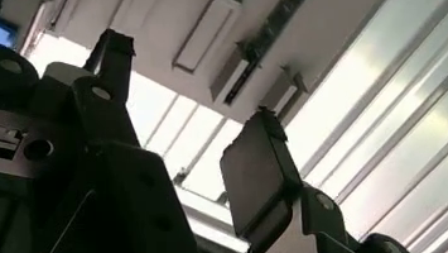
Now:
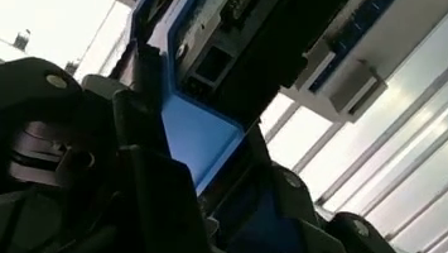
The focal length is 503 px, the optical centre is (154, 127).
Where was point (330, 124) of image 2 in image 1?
hidden
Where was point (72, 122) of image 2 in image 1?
on the gripper
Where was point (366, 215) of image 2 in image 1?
hidden
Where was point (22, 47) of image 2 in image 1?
out of view
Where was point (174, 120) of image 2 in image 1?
out of view
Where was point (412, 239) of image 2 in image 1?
hidden
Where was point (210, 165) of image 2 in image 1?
out of view
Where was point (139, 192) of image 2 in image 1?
on the gripper
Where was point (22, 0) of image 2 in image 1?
out of view
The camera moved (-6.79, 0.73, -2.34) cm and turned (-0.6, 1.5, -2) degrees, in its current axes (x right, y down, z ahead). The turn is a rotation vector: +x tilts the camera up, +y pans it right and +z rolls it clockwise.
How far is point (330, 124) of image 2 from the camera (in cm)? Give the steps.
Same point in image 1: hidden, so can't triangulate
Depth by eye ≈ 39.1 cm
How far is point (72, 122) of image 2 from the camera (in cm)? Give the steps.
Same point in image 1: it moves with the camera, so can't triangulate
Depth by eye ≈ 10.5 cm
